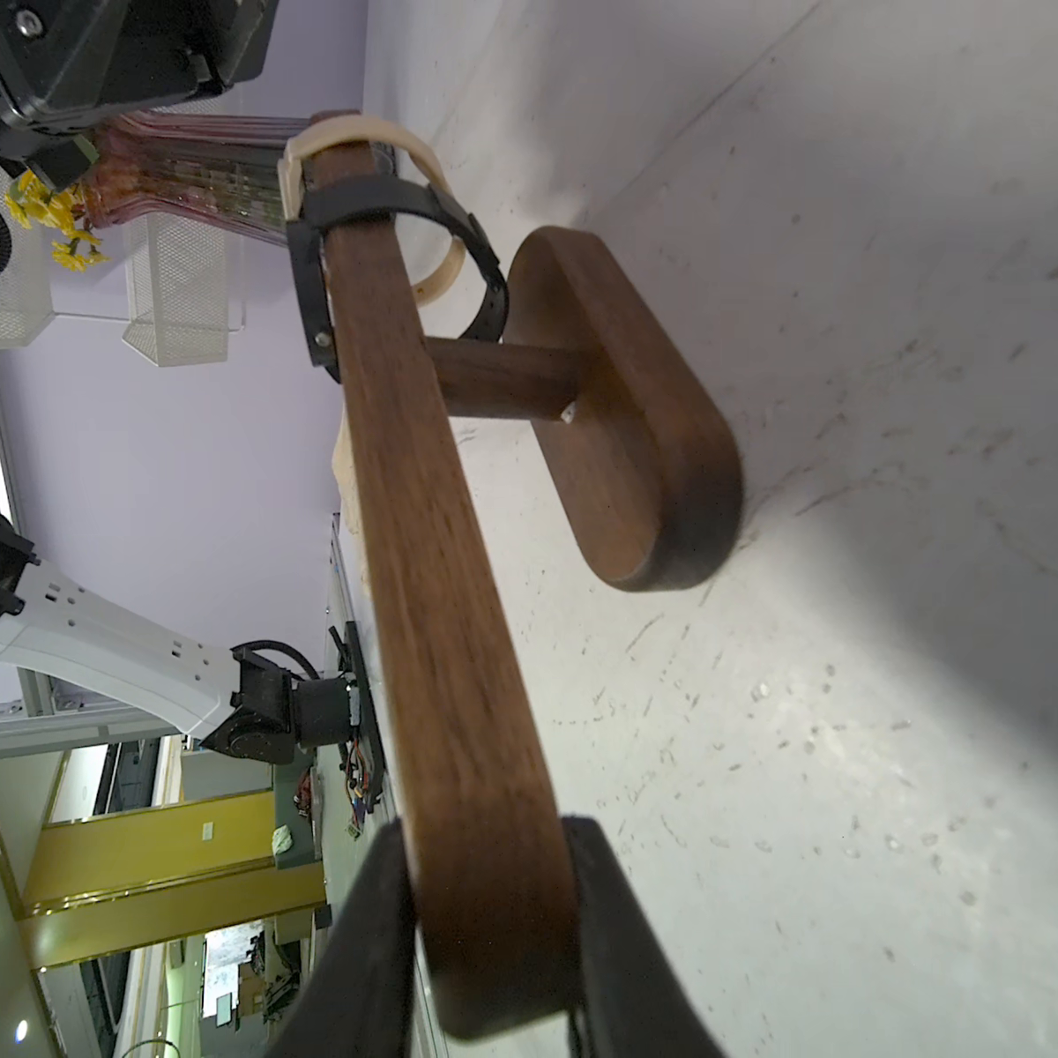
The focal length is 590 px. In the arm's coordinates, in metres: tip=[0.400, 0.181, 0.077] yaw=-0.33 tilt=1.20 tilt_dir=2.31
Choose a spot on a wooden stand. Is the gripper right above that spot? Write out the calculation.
Wooden stand: pixel (592, 372)
Going straight down, the gripper lands at: (805, 779)
Offset right in the picture: about -0.049 m
Offset up in the picture: about 0.087 m
Picture right, in the arm's axes = (cos(yaw), sin(yaw)) = (cos(-0.33), sin(-0.33)) = (0.946, -0.324)
Picture up, in the arm's axes = (-sin(yaw), cos(yaw)) = (0.324, 0.946)
Move = offset right * picture right + offset up * picture up = -0.049 * (0.946, -0.324) + 0.087 * (0.324, 0.946) = (-0.018, 0.098) m
Goal = tip + move = (0.400, 0.181) + (-0.018, 0.098) = (0.382, 0.279) m
Distance to move = sqrt((-0.018)^2 + 0.098^2) = 0.100 m
Lined up (within 0.02 m)? 0.100 >= 0.02, so no
